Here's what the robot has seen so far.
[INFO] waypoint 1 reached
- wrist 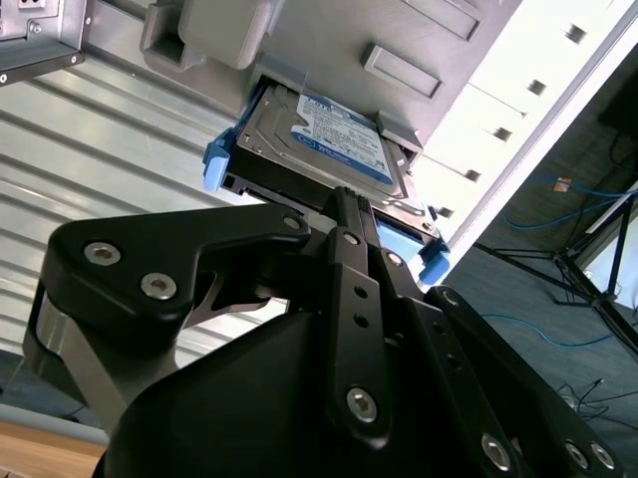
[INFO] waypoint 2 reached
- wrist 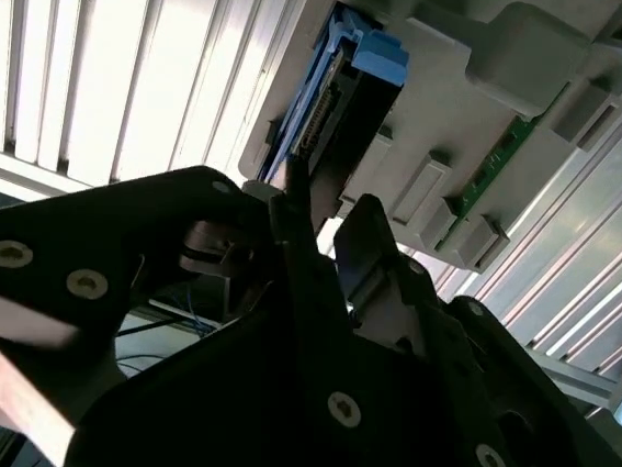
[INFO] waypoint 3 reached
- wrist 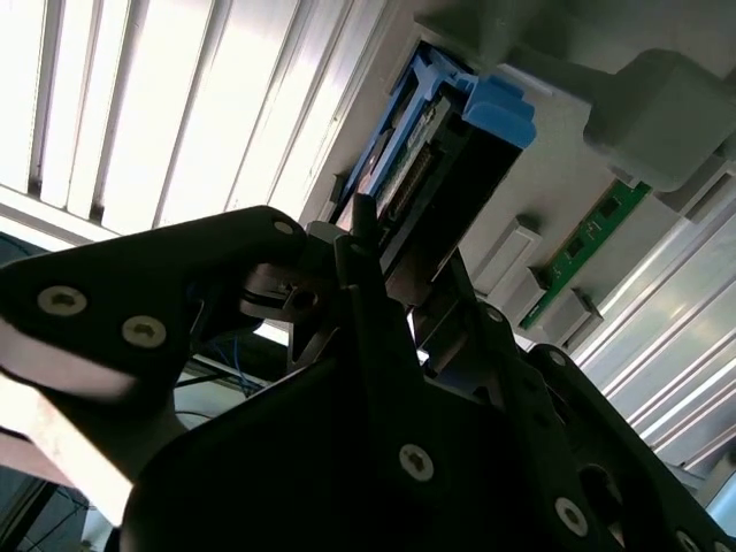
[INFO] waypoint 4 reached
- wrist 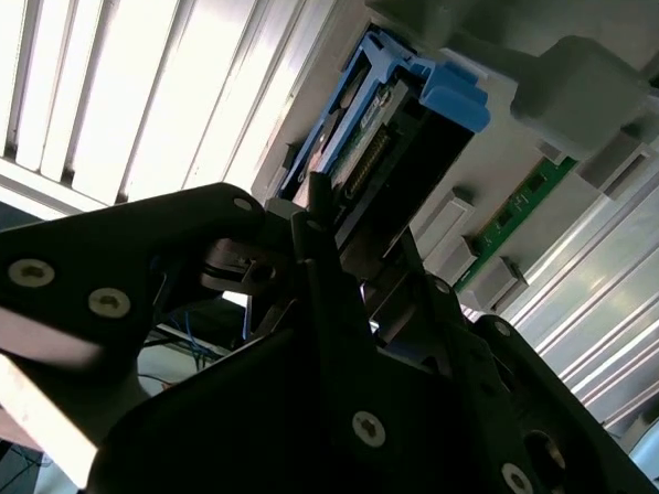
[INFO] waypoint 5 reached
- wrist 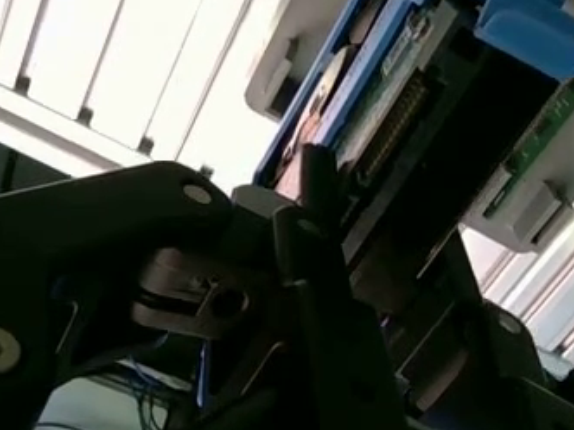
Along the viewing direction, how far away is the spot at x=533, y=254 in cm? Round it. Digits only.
44
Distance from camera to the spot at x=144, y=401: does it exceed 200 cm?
no
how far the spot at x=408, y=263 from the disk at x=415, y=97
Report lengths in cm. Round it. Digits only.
3
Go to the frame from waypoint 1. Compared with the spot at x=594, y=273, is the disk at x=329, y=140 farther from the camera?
no
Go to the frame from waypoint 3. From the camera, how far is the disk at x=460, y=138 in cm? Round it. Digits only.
12
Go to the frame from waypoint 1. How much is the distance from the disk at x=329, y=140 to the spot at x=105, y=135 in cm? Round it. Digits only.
21
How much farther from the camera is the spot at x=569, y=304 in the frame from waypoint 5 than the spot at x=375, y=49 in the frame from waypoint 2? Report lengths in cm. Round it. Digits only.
33
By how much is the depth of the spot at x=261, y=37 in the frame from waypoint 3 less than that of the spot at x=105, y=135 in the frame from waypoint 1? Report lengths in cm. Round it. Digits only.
8
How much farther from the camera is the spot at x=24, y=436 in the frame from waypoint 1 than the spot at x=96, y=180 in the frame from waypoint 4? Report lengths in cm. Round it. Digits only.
45
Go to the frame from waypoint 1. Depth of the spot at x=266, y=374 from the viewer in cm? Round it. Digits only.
7
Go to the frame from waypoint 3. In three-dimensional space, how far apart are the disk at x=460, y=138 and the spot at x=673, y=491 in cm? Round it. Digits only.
9
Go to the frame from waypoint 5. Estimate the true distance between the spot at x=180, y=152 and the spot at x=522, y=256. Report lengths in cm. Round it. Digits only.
23
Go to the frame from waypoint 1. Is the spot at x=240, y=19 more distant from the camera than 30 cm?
no
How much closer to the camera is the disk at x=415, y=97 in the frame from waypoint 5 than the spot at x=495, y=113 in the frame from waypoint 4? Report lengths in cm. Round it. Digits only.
14
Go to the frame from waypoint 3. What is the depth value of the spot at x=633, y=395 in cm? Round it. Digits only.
36
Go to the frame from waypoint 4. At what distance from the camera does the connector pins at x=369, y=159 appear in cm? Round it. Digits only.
13
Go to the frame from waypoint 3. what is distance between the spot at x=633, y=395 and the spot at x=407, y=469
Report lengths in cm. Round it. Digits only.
37
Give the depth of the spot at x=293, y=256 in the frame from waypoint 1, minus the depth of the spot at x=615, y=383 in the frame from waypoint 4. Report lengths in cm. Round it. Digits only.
-29
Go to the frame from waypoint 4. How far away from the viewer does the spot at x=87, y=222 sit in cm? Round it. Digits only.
8
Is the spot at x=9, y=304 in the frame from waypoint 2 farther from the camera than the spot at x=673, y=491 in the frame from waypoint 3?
no
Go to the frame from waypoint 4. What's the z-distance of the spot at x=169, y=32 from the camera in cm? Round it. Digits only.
26
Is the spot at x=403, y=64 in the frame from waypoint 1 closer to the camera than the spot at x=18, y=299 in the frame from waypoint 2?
no
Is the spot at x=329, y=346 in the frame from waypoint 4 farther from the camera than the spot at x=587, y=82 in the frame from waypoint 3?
no
